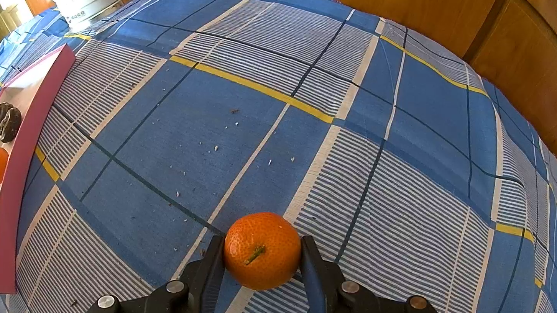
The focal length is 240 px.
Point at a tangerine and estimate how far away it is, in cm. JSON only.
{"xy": [261, 244], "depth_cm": 10.2}
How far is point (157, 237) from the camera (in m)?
0.13
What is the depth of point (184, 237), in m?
0.13
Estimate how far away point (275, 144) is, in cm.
15.9
